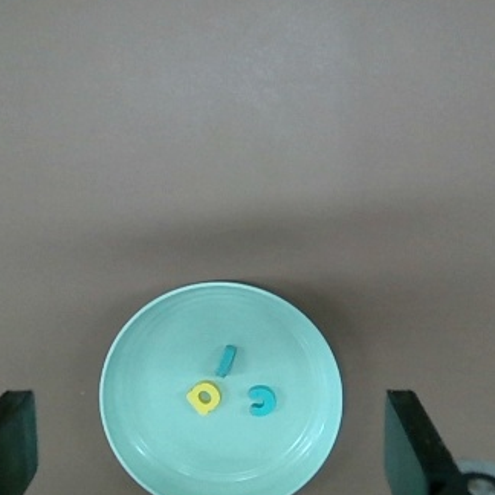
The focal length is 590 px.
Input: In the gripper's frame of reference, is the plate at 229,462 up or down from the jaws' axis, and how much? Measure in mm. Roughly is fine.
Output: down: 209
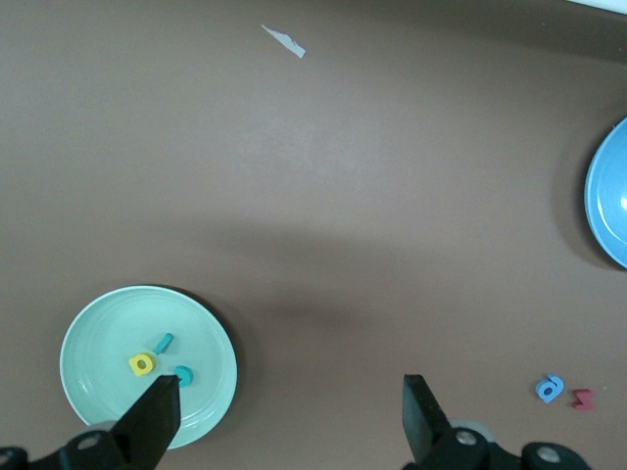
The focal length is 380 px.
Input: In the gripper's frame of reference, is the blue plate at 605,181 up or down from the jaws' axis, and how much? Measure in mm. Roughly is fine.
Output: up: 104
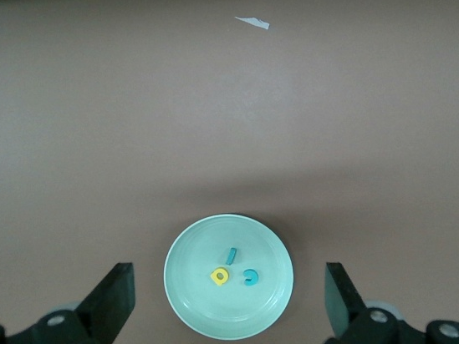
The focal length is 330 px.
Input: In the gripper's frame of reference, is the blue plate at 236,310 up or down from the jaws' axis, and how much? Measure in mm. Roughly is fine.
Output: down: 228
